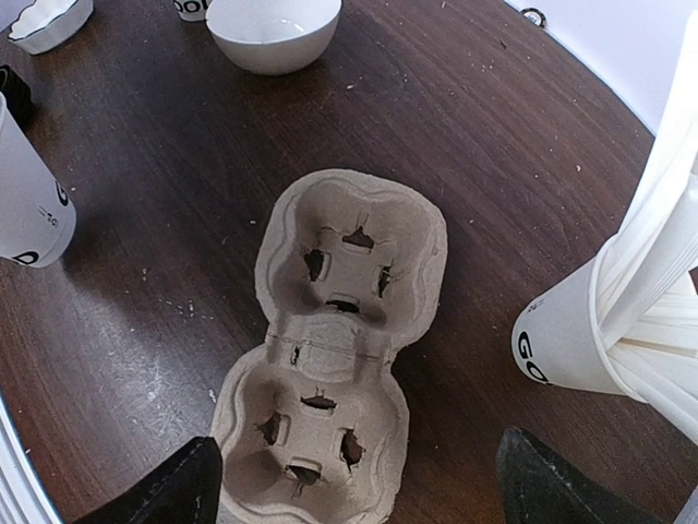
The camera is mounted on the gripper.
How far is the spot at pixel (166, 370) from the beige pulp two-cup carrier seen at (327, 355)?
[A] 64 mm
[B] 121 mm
[B] 121 mm
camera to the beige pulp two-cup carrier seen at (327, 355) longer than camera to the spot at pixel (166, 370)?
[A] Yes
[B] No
[B] No
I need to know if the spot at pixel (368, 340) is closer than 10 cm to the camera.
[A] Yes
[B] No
[B] No
